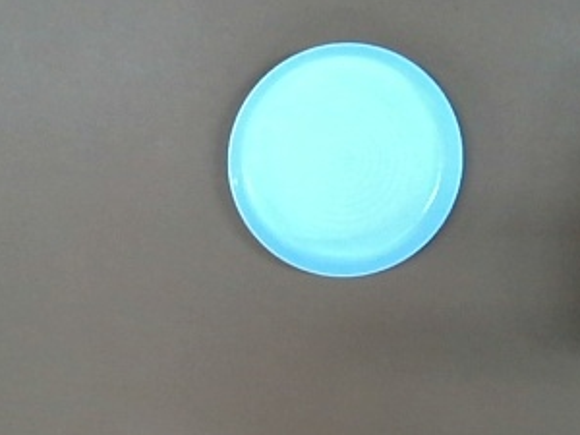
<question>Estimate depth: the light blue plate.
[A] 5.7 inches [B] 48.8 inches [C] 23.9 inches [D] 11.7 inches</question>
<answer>C</answer>
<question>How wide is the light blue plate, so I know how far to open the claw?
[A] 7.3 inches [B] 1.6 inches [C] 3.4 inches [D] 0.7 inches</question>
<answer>A</answer>
